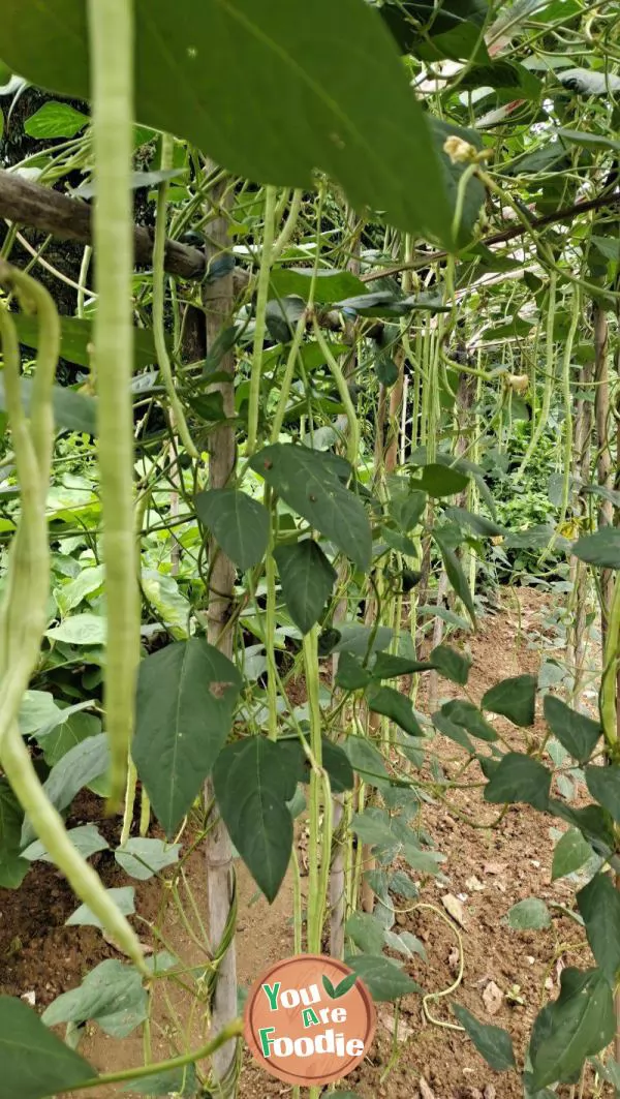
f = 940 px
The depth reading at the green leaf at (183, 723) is 0.55 metres.
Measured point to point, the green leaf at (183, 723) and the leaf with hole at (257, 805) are 0.07 metres apart.
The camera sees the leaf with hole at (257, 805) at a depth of 0.56 metres.
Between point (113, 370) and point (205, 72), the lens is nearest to point (113, 370).
